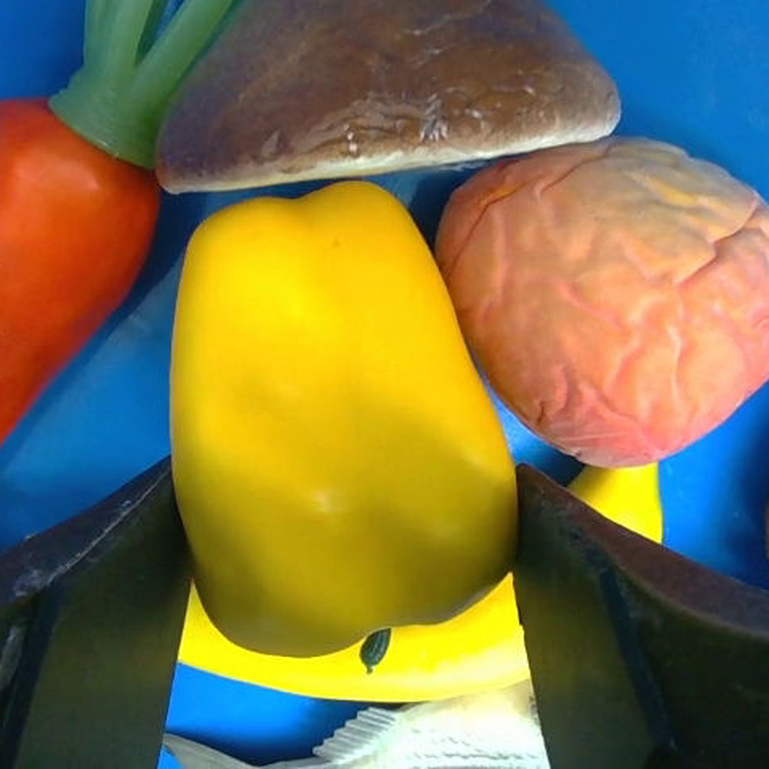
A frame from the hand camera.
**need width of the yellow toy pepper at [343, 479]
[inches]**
approximately 2.1 inches

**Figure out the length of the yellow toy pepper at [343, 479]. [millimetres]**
approximately 75 millimetres

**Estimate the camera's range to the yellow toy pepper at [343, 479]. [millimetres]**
approximately 113 millimetres

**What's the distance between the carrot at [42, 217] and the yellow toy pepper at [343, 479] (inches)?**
approximately 3.0 inches

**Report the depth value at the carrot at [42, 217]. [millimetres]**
approximately 128 millimetres

